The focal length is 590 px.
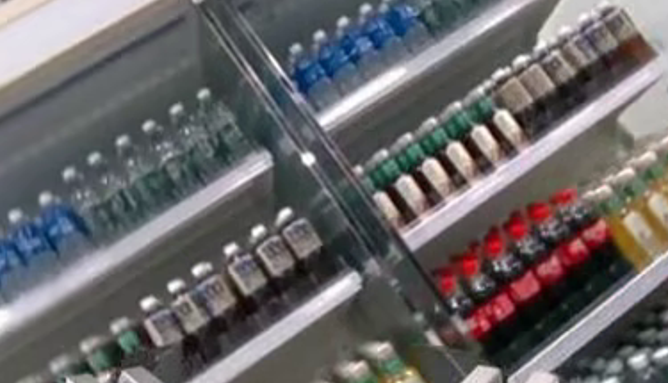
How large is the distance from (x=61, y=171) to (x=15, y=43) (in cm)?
33.0

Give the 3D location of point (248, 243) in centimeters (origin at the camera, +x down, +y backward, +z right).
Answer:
(11.5, -128.9, -19.3)

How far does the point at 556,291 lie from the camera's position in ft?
4.359

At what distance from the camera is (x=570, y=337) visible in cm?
125.8

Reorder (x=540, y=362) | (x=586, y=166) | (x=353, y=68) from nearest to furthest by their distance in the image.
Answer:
1. (x=540, y=362)
2. (x=353, y=68)
3. (x=586, y=166)

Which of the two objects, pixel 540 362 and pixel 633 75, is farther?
pixel 633 75

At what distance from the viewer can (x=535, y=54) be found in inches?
59.90

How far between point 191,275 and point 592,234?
89.6 centimetres

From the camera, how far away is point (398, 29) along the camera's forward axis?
1.509 meters

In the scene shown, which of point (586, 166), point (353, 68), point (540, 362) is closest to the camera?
point (540, 362)

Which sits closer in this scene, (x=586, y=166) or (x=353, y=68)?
(x=353, y=68)

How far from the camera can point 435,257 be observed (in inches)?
61.50

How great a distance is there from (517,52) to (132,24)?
1.141m

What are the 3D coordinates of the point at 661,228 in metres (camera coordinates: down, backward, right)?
(0.086, -1.396, 0.732)

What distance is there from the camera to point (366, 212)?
1.180 m

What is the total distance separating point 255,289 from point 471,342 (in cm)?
44.4

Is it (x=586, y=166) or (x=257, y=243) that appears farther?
(x=586, y=166)

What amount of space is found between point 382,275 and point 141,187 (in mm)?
576

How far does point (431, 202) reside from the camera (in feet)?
4.536

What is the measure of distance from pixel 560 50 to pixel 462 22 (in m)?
0.249

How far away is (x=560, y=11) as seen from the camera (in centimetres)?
177.1

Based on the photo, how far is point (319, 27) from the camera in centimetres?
158.1

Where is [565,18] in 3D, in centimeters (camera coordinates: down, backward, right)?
(-49.4, -176.9, 65.8)
